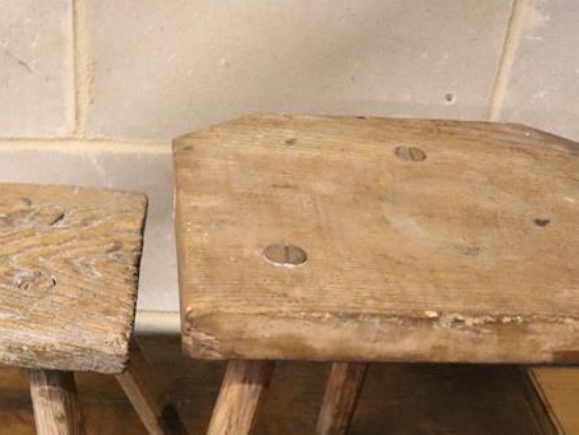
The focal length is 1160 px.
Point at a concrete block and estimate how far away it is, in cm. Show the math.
Pixel: (285, 33)
Edge pixels: (92, 37), (503, 33)
Apparent span = sqrt((503 - 92)^2 + (37 - 33)^2) = 411 px
Physical span ≈ 40.3 cm
Depth = focal length * physical span / apparent span = 1160 * 40.3 / 411 = 113.7 cm
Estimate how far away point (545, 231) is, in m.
0.836
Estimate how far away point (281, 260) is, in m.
0.773
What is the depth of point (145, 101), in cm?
116.6
